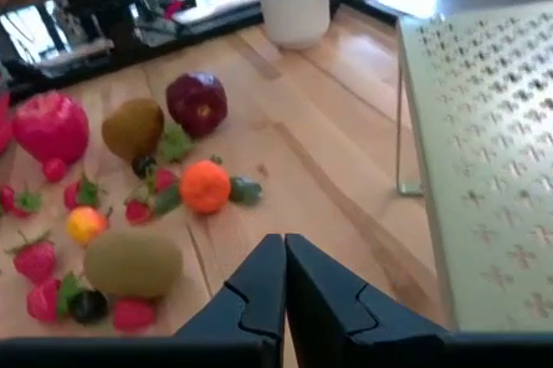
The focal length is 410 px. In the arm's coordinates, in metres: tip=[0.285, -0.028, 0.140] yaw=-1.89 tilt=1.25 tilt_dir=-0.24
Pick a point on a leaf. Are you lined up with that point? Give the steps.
Leaf: pixel (247, 189)
Where the gripper would land if lowered vertically: below the picture
Gap right in the picture ≈ -0.049 m
Gap up in the picture ≈ 0.203 m
Picture right, in the arm's axes = (cos(yaw), sin(yaw)) = (cos(-1.89), sin(-1.89)) = (-0.314, -0.949)
Picture up, in the arm's axes = (-sin(yaw), cos(yaw)) = (0.949, -0.314)
Move = gap right * picture right + gap up * picture up = -0.049 * (-0.314, -0.949) + 0.203 * (0.949, -0.314) = (0.208, -0.017) m
Goal = tip + move = (0.285, -0.028) + (0.208, -0.017) = (0.493, -0.045) m
Distance to move = sqrt(0.208^2 + (-0.017)^2) = 0.209 m
Lined up (within 0.02 m)? 0.209 >= 0.02, so no
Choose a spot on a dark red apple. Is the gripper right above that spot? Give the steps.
Dark red apple: pixel (195, 91)
Where the gripper would land if lowered vertically: below the picture
Gap right in the picture ≈ -0.093 m
Gap up in the picture ≈ 0.314 m
Picture right, in the arm's axes = (cos(yaw), sin(yaw)) = (cos(-1.89), sin(-1.89)) = (-0.314, -0.949)
Picture up, in the arm's axes = (-sin(yaw), cos(yaw)) = (0.949, -0.314)
Move = gap right * picture right + gap up * picture up = -0.093 * (-0.314, -0.949) + 0.314 * (0.949, -0.314) = (0.327, -0.010) m
Goal = tip + move = (0.285, -0.028) + (0.327, -0.010) = (0.612, -0.038) m
Distance to move = sqrt(0.327^2 + (-0.010)^2) = 0.327 m
Lined up (within 0.02 m)? 0.327 >= 0.02, so no
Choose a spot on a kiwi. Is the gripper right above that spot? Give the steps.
Kiwi: pixel (132, 257)
Where the gripper would land if lowered vertically: below the picture
Gap right in the picture ≈ -0.123 m
Gap up in the picture ≈ 0.114 m
Picture right, in the arm's axes = (cos(yaw), sin(yaw)) = (cos(-1.89), sin(-1.89)) = (-0.314, -0.949)
Picture up, in the arm's axes = (-sin(yaw), cos(yaw)) = (0.949, -0.314)
Move = gap right * picture right + gap up * picture up = -0.123 * (-0.314, -0.949) + 0.114 * (0.949, -0.314) = (0.147, 0.081) m
Goal = tip + move = (0.285, -0.028) + (0.147, 0.081) = (0.432, 0.053) m
Distance to move = sqrt(0.147^2 + 0.081^2) = 0.168 m
Lined up (within 0.02 m)? 0.168 >= 0.02, so no
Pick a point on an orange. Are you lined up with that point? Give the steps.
Orange: pixel (206, 187)
Where the gripper would land if lowered vertically: below the picture
Gap right in the picture ≈ -0.077 m
Gap up in the picture ≈ 0.186 m
Picture right, in the arm's axes = (cos(yaw), sin(yaw)) = (cos(-1.89), sin(-1.89)) = (-0.314, -0.949)
Picture up, in the arm's axes = (-sin(yaw), cos(yaw)) = (0.949, -0.314)
Move = gap right * picture right + gap up * picture up = -0.077 * (-0.314, -0.949) + 0.186 * (0.949, -0.314) = (0.201, 0.015) m
Goal = tip + move = (0.285, -0.028) + (0.201, 0.015) = (0.486, -0.013) m
Distance to move = sqrt(0.201^2 + 0.015^2) = 0.202 m
Lined up (within 0.02 m)? 0.202 >= 0.02, so no
